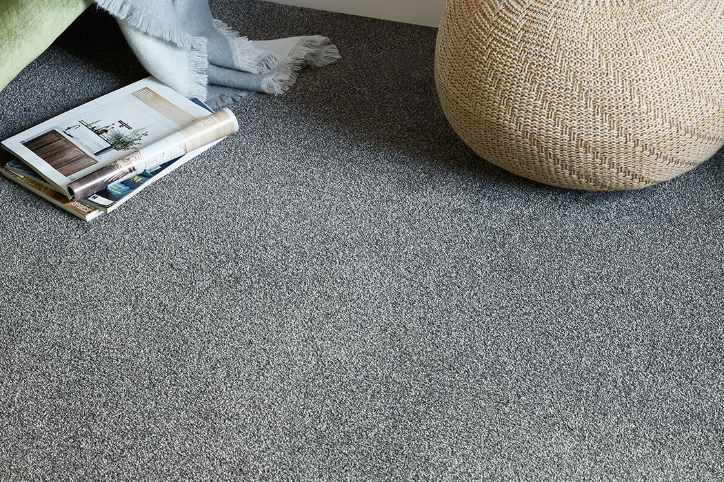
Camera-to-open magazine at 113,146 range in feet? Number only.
8.4
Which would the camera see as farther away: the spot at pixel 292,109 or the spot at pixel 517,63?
spot at pixel 292,109
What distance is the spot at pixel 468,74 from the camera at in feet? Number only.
7.7
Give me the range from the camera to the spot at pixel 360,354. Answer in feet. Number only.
7.2
